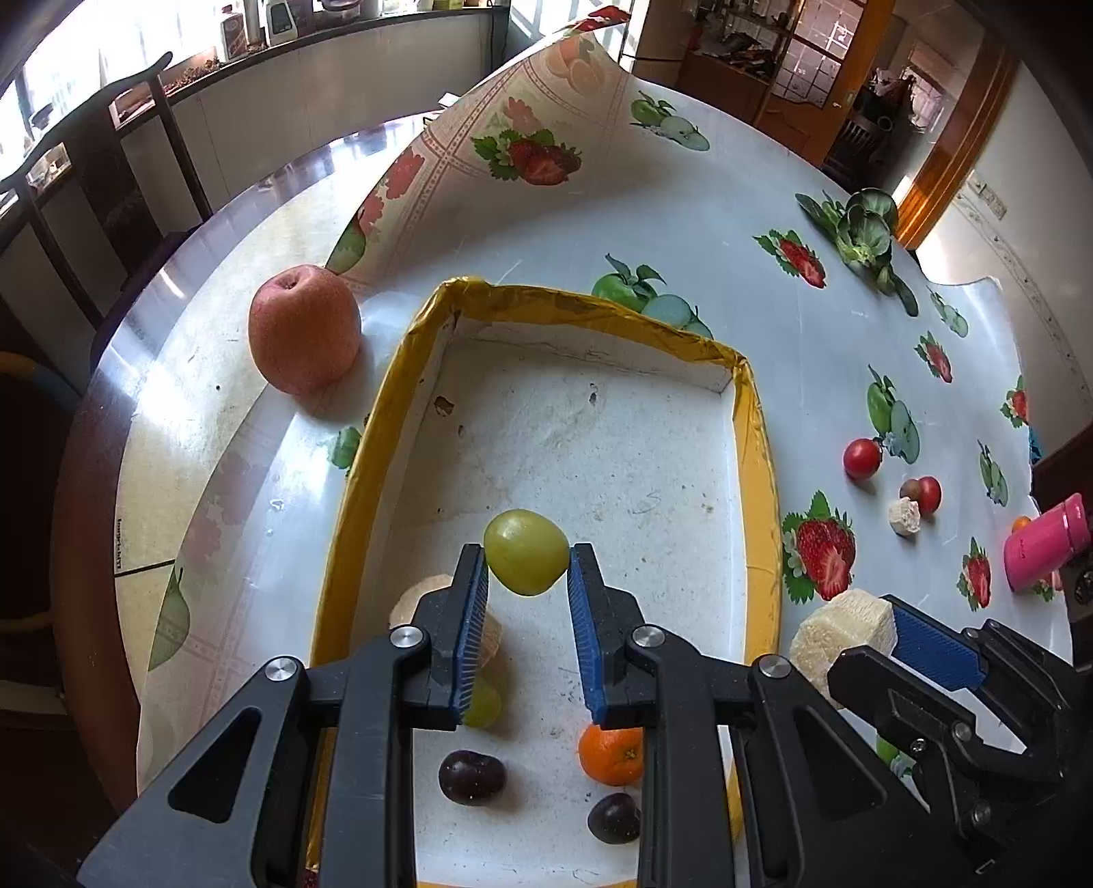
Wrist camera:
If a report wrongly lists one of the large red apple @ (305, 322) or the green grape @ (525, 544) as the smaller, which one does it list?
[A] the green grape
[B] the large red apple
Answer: B
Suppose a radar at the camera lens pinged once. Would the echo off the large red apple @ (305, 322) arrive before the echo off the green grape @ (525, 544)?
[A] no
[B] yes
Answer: A
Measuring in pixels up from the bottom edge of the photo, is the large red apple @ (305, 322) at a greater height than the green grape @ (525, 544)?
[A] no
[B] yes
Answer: B
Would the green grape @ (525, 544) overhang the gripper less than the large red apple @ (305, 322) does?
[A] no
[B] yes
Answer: B
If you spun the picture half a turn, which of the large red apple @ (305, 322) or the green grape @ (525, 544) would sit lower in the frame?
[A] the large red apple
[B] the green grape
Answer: A
